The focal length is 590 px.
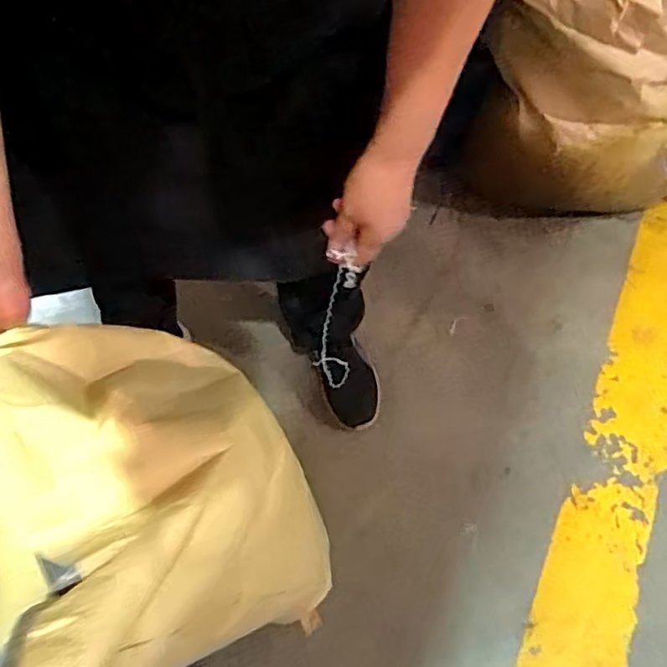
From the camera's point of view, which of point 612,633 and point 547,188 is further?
point 547,188

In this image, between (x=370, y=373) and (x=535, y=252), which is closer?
(x=370, y=373)

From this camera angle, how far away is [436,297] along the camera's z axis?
1131 millimetres

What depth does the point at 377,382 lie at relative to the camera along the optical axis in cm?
102.4

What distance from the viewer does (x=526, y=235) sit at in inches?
46.59

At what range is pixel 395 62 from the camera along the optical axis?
0.436m

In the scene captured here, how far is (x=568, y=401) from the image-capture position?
1017mm

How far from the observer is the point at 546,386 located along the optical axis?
103.4cm

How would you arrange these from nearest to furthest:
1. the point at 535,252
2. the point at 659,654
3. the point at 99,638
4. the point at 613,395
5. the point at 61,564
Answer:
the point at 99,638, the point at 61,564, the point at 659,654, the point at 613,395, the point at 535,252

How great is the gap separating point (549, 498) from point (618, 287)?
425 millimetres

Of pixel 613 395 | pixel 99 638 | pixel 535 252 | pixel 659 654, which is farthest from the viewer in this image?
pixel 535 252

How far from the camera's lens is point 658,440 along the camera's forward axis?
3.211 feet

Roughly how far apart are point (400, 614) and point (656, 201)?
0.906 meters

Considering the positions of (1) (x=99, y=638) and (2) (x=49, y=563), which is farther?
(2) (x=49, y=563)

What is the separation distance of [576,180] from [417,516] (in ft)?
2.072

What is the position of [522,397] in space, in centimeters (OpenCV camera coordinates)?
(32.9, 11.2, 103.2)

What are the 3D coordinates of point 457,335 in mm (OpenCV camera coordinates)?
(229, 4, 1095)

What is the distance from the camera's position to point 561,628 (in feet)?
2.849

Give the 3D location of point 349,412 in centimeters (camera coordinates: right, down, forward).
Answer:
(2.8, 13.5, 100.7)

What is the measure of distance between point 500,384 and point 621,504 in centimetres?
26.6

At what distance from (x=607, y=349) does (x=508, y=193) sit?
330mm

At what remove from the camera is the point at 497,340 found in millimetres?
1084

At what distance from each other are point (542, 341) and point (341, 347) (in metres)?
0.371
